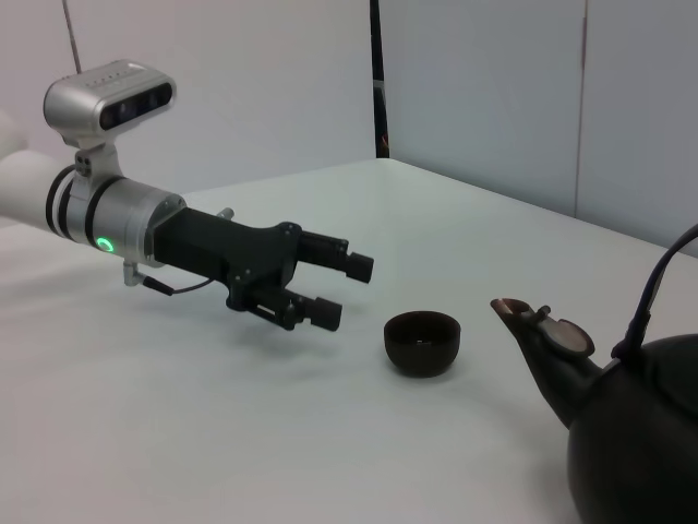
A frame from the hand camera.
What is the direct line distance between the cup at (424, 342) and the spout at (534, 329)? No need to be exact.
15 centimetres

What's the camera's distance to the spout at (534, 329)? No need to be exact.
31 centimetres

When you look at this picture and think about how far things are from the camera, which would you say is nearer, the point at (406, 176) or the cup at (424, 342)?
the cup at (424, 342)

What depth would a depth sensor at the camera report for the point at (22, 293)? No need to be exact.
61 centimetres

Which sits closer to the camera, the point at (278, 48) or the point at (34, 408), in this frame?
the point at (34, 408)

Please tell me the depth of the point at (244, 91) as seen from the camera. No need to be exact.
89 centimetres

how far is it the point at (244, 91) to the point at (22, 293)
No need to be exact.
41 centimetres

